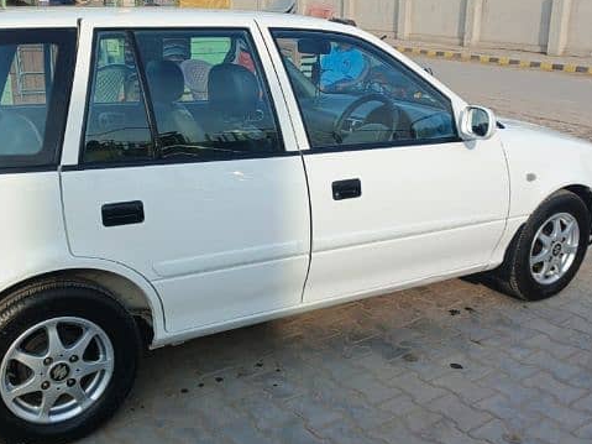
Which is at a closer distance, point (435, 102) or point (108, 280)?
point (108, 280)

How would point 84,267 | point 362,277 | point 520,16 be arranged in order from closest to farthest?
point 84,267
point 362,277
point 520,16

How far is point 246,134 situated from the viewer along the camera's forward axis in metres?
3.22

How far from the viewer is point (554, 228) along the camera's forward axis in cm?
439

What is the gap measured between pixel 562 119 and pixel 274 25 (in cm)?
902

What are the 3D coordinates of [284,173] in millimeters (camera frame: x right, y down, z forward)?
(-51, -217, 3231)

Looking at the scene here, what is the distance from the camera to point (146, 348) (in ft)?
11.9

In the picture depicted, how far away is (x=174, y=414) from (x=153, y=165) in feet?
3.75

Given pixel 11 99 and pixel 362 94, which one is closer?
pixel 11 99

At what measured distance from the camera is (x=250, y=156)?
318 cm

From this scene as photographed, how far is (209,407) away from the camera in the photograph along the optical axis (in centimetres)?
331

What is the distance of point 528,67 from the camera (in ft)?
62.3

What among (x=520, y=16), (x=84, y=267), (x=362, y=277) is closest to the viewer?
(x=84, y=267)

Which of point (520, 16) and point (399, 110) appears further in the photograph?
point (520, 16)

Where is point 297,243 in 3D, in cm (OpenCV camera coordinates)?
(0, 10, 332)

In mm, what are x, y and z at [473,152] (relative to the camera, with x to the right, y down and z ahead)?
(939, -368, 3858)

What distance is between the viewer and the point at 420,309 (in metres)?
4.34

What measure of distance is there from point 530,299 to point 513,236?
0.50 m

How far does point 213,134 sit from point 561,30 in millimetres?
19630

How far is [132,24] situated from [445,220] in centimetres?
186

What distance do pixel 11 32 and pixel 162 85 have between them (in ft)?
2.11

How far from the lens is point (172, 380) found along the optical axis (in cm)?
353

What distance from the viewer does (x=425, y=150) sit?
3679mm
